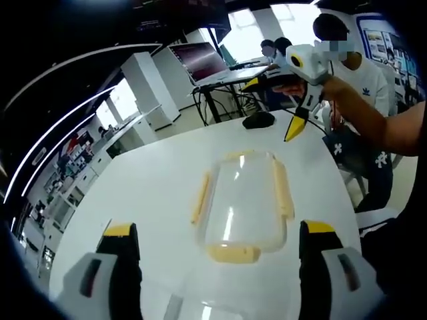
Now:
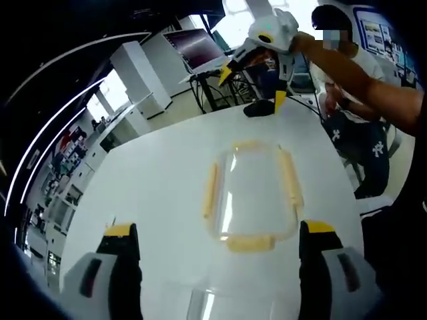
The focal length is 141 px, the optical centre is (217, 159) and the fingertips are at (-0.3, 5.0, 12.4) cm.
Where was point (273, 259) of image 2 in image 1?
[256, 272]
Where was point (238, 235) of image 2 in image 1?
[223, 244]
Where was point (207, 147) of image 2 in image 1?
[204, 157]
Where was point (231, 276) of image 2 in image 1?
[211, 285]
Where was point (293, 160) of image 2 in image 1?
[286, 171]
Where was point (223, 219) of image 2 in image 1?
[211, 226]
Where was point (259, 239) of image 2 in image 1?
[243, 249]
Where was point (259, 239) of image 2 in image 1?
[242, 249]
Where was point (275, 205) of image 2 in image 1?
[264, 215]
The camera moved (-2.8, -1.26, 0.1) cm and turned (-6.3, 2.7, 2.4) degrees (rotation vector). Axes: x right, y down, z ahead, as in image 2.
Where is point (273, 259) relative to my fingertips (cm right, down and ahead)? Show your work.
Same point in image 1: (256, 272)
Lens distortion: too large to triangulate
Depth ≈ 14.6 cm
Right of the camera ≈ 7.8 cm
Down from the camera ≈ 13.8 cm
From the fingertips = (right, down, depth) − fingertips = (7.8, 13.8, 14.6) − (-0.3, 5.0, 12.4) = (8.1, 8.8, 2.2) cm
Between the fingers? no
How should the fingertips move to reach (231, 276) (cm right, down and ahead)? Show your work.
Same point in image 1: (211, 285)
Lens distortion: too large to triangulate
Depth ≈ 14.8 cm
Right of the camera ≈ 2.1 cm
Down from the camera ≈ 16.6 cm
From the fingertips = (right, down, depth) − fingertips = (2.1, 16.6, 14.8) − (-0.3, 5.0, 12.4) = (2.4, 11.6, 2.4) cm
Between the fingers? no
